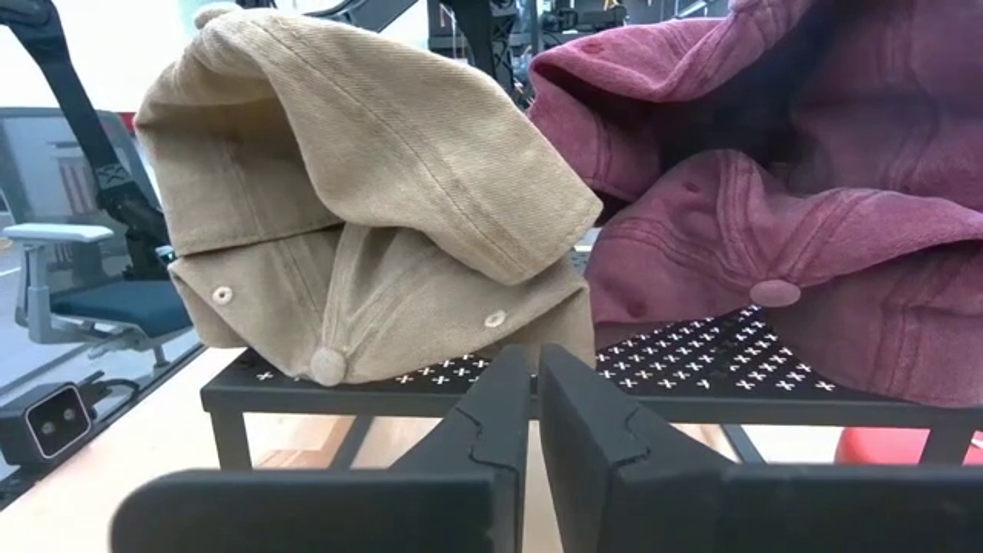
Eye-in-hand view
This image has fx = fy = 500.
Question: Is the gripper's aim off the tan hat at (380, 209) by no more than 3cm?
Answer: no

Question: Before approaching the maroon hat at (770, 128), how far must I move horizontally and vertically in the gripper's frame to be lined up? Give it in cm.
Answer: 13.9cm to the right and 3.8cm up

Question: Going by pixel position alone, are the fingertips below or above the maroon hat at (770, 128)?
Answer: below

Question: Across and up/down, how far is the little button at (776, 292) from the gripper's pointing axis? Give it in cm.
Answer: 12.2cm to the right and 3.1cm down

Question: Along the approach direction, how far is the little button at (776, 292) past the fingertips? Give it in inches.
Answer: 4.6in

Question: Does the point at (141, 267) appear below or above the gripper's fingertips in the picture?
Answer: above

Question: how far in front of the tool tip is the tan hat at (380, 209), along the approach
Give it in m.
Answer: 0.091m

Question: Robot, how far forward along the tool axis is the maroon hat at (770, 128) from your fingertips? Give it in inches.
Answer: 7.1in

